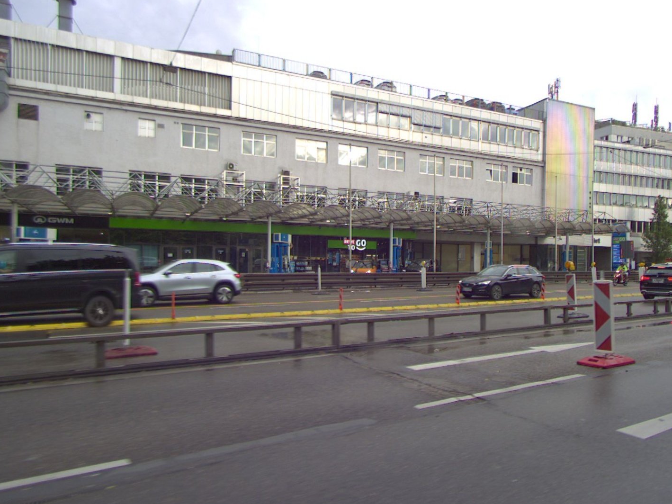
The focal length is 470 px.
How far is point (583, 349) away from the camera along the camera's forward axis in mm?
7432

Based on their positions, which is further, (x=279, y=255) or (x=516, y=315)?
(x=279, y=255)

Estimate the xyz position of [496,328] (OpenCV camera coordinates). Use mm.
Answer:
(3559, 1631, 10300)

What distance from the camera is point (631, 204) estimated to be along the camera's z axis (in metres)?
65.2

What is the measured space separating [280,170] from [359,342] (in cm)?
3273

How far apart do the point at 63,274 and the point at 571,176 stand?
55.2m

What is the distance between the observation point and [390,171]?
44.4m

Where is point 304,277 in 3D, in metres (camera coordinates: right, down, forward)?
(-1.71, 1.33, 25.38)

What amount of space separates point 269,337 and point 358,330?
2.14 m

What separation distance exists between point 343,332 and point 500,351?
3442mm

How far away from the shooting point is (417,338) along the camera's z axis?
9.14m

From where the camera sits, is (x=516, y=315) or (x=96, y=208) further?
(x=96, y=208)

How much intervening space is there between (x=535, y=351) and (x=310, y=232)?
33.7 metres

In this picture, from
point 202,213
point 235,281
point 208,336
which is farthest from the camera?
point 202,213

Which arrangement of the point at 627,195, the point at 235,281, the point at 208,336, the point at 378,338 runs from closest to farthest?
the point at 208,336
the point at 378,338
the point at 235,281
the point at 627,195

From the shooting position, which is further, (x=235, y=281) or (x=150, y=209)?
(x=150, y=209)

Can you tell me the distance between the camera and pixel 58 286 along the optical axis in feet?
37.6

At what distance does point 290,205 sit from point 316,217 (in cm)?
356

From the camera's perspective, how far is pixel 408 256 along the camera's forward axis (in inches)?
1779

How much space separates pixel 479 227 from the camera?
44.0 m

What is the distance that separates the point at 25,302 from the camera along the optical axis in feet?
36.7

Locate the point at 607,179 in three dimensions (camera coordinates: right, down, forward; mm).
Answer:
(40667, -10412, 69507)

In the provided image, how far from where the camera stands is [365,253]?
164 feet
